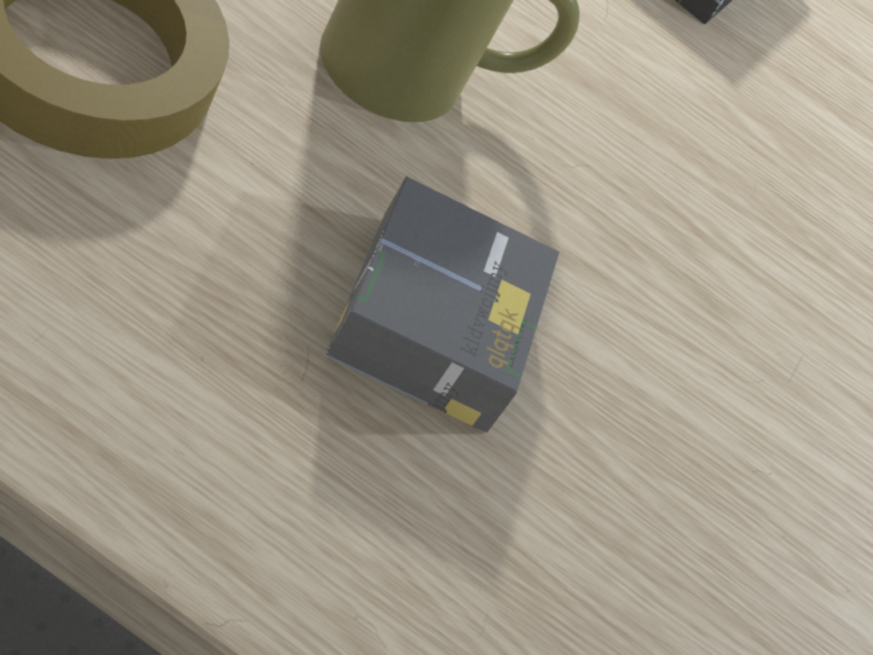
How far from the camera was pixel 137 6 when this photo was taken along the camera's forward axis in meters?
0.745

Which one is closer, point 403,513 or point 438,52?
point 403,513

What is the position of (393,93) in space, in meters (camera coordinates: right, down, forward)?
(-0.019, -0.104, 0.759)

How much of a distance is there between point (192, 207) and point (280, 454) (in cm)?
11.8

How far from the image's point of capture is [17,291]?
641 millimetres

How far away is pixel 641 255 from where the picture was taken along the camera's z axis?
0.782 meters

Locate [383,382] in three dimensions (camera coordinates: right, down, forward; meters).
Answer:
(-0.021, 0.022, 0.680)

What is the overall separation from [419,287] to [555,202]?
0.420 feet

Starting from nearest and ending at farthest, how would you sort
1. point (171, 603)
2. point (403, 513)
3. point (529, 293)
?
1. point (171, 603)
2. point (403, 513)
3. point (529, 293)

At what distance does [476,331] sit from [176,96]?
0.156 metres

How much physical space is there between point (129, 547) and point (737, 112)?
0.422 metres

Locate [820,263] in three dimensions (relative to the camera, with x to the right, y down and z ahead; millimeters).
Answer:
(185, -31, 827)

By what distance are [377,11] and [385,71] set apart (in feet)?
0.094

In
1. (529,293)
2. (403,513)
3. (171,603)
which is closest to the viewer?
(171,603)

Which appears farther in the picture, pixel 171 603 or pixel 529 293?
pixel 529 293

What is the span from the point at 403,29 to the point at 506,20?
0.407 feet

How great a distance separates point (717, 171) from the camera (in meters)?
0.837

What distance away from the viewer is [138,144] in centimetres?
69.4

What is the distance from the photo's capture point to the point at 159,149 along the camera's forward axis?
0.707 m

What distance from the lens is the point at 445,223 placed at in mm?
702

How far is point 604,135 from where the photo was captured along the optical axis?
82.1 cm

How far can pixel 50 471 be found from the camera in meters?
0.602

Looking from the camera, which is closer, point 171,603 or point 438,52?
point 171,603
